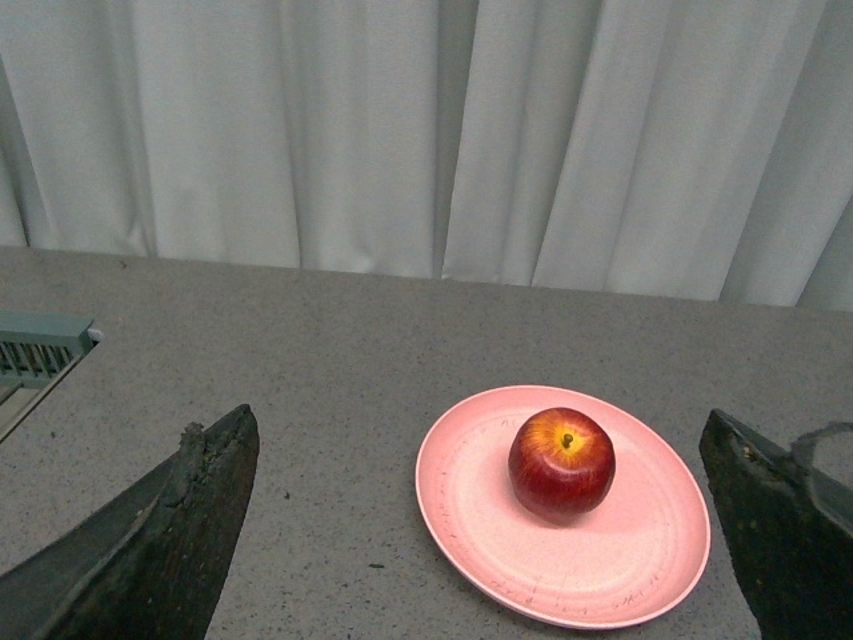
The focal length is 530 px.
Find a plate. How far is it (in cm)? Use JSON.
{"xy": [653, 562], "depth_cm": 38.5}
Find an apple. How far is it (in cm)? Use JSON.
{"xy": [560, 462], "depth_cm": 37.9}
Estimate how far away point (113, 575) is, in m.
0.06
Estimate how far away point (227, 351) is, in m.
0.58
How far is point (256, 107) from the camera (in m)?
0.64
